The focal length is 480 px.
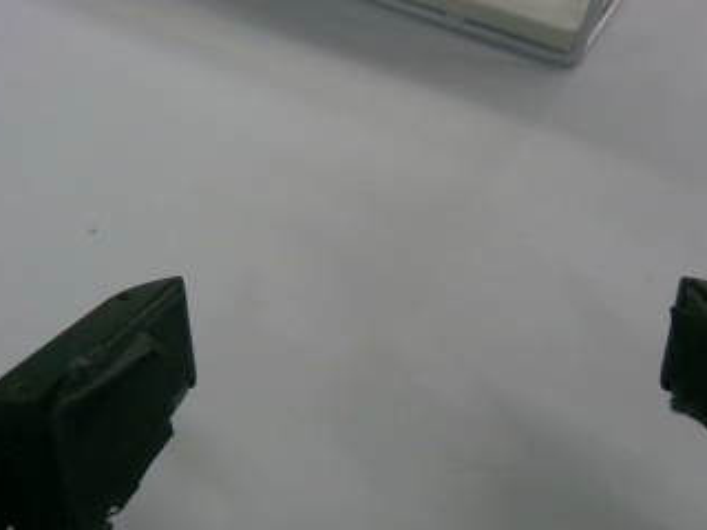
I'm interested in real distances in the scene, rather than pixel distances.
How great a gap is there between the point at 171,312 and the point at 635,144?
0.179 meters

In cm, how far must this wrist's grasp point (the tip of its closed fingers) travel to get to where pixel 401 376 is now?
3.5

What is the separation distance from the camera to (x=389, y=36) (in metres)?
0.224

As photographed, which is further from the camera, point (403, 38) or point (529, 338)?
point (403, 38)

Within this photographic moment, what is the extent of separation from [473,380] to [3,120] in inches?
8.37

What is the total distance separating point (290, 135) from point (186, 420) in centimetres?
11.2

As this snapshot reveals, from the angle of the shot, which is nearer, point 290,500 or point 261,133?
point 290,500

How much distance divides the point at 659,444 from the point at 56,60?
0.278 m

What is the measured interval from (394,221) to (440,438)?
73 mm

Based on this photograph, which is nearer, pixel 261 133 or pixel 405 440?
pixel 405 440

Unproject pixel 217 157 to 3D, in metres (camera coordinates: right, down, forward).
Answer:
(-0.051, -0.041, 0.187)

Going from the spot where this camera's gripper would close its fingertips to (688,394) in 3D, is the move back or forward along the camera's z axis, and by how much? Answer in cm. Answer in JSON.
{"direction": "back", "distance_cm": 3.2}

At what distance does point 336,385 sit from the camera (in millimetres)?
135

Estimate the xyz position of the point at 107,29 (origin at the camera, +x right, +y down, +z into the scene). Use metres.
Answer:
(-0.118, -0.114, 0.238)

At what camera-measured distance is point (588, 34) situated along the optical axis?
0.197m

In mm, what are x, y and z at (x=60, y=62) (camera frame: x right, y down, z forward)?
(-132, -92, 225)

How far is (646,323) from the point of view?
5.49 inches

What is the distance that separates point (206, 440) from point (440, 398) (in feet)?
0.210

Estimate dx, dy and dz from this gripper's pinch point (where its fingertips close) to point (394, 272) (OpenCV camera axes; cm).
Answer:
(-0.3, -0.4, 4.3)

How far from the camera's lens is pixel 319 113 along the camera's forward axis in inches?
7.76

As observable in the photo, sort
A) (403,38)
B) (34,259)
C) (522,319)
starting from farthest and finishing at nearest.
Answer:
1. (403,38)
2. (34,259)
3. (522,319)

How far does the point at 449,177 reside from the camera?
6.88 inches

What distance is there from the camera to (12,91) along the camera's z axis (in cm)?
21.5

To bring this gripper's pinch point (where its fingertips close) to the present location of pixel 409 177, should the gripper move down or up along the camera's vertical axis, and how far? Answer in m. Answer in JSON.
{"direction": "up", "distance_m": 0.038}

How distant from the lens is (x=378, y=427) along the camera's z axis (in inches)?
5.05

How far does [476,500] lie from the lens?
11.7 centimetres

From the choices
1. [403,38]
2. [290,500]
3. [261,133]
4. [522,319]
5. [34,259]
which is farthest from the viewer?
[403,38]
